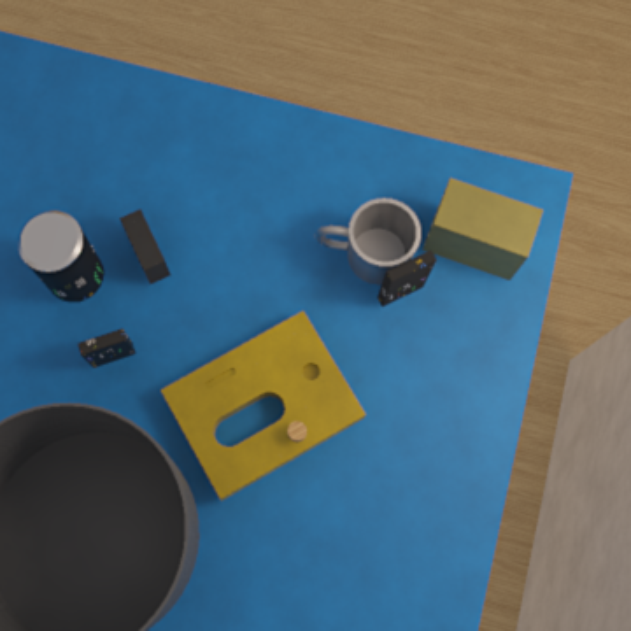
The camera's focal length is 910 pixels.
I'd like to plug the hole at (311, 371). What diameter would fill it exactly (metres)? 0.019 metres
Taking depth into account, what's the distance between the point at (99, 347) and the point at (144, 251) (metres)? 0.119 metres
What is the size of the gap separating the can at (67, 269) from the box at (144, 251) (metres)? 0.039 metres
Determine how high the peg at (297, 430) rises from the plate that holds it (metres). 0.017 metres
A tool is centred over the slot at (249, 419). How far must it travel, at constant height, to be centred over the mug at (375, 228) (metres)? 0.242 metres
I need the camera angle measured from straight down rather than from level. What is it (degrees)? 15°
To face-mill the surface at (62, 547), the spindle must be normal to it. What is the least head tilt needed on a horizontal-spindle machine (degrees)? 90°
